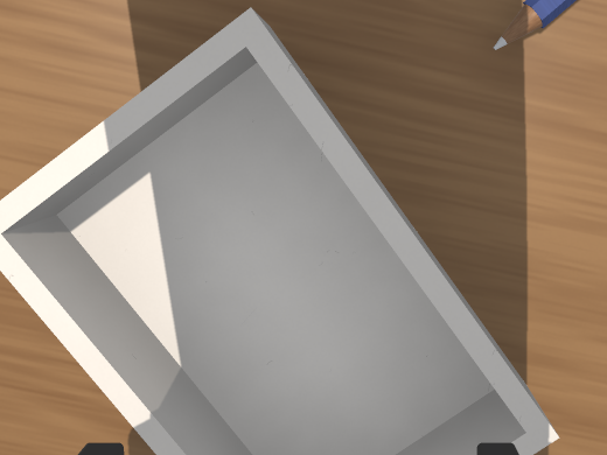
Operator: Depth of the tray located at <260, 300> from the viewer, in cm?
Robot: roughly 19.3 cm
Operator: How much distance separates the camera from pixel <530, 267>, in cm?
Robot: roughly 18.9 cm
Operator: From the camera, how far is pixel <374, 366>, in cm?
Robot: roughly 19.4 cm
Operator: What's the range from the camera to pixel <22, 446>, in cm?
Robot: roughly 21.0 cm
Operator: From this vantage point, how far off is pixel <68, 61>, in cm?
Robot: roughly 18.9 cm
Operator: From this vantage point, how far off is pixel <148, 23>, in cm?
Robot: roughly 18.6 cm
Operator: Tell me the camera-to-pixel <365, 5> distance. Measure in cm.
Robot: roughly 18.0 cm
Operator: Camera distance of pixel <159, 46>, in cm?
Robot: roughly 18.7 cm
